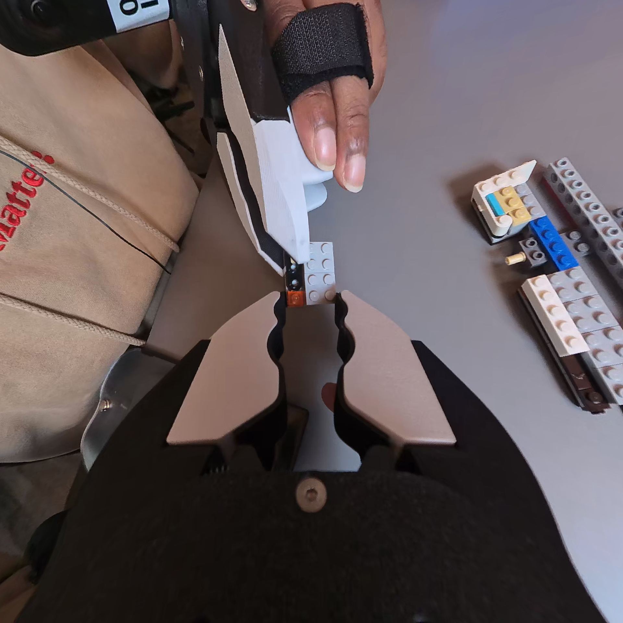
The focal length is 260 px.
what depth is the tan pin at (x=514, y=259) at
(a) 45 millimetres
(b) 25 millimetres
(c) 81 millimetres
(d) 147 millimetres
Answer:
d
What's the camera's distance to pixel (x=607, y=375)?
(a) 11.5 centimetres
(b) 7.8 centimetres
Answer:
a
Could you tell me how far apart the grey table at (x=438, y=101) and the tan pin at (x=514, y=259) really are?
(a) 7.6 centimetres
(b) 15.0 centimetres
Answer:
b
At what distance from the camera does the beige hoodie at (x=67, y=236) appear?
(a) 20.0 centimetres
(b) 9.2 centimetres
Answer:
a
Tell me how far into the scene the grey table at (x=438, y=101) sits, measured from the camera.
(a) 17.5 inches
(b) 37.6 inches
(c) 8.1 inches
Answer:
c
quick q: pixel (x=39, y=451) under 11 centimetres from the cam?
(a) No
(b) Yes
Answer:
a
